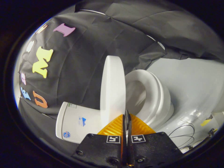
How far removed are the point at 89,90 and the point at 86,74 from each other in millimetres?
249

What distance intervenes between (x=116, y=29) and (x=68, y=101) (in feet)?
4.042

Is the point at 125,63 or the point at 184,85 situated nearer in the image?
the point at 184,85

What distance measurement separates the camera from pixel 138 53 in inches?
34.48

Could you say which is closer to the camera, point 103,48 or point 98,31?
point 98,31

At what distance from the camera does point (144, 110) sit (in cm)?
22.4

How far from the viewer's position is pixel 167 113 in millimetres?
219

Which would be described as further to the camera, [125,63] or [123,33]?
[125,63]

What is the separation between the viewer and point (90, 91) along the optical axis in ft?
3.325

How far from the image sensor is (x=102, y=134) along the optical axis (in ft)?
0.253

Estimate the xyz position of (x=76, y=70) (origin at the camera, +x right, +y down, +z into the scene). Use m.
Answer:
(-0.434, -0.190, 0.815)

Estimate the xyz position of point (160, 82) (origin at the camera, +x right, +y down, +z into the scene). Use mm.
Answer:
(174, -7, 232)

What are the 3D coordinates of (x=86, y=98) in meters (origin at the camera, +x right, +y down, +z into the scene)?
(-0.384, 0.234, 1.037)

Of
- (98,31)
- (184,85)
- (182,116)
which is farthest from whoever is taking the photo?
(98,31)

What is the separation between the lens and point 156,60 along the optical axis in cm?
81.9

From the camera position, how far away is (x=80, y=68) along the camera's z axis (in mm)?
828

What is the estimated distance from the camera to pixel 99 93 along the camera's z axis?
107.9cm

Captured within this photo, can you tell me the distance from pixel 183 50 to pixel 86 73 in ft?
3.504

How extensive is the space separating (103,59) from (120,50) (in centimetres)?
24.6

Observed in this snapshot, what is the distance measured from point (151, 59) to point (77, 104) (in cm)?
129.0

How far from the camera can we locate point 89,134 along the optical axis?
67 millimetres

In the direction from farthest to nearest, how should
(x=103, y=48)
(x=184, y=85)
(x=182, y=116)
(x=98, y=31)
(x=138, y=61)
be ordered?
(x=138, y=61) → (x=103, y=48) → (x=98, y=31) → (x=184, y=85) → (x=182, y=116)

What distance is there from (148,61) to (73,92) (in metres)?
1.128
